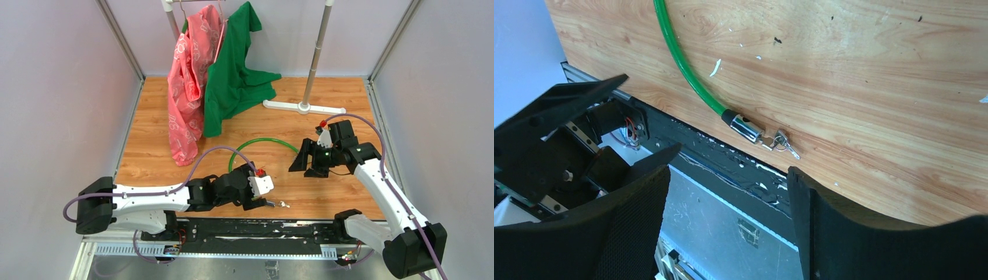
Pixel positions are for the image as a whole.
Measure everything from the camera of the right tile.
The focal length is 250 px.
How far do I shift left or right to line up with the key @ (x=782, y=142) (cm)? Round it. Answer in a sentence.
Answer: The side offset from the fingertips to the key @ (x=782, y=142) works out to 6 centimeters right.
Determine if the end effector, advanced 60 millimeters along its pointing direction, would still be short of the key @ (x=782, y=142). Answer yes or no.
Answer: yes
